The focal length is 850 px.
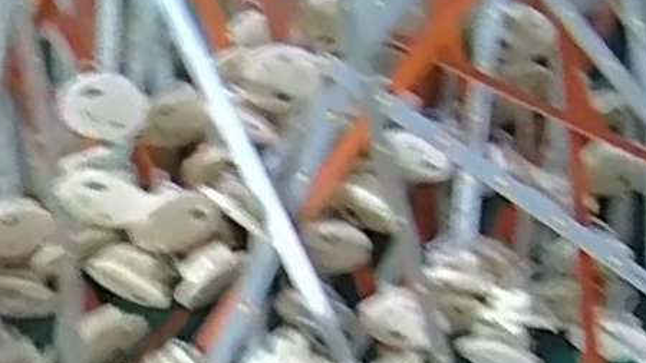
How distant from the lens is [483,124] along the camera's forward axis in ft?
1.402

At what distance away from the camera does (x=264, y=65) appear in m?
0.417

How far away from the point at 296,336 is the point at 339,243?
0.053 meters

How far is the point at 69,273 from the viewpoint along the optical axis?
41.8cm

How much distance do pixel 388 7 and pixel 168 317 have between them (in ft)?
0.635

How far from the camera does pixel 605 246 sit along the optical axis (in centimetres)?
39.5

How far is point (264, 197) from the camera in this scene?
1.343ft

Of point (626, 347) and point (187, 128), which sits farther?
point (187, 128)

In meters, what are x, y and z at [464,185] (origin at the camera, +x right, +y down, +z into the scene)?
(0.070, 0.002, 0.417)

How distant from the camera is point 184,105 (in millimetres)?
452

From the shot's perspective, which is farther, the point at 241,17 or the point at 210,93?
the point at 241,17

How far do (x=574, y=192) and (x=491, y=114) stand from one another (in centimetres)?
5.9

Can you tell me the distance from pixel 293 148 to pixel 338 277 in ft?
0.228

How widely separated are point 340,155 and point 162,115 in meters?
0.099

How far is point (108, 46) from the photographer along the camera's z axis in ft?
1.514

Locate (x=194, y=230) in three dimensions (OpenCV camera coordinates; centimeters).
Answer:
(-6.1, 2.3, 42.0)

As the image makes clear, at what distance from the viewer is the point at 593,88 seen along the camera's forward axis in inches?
18.12

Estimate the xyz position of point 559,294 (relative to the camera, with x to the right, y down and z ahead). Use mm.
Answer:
(116, 56, 412)

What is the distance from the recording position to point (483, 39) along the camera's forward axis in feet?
1.534

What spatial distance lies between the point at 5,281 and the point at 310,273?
15.6cm
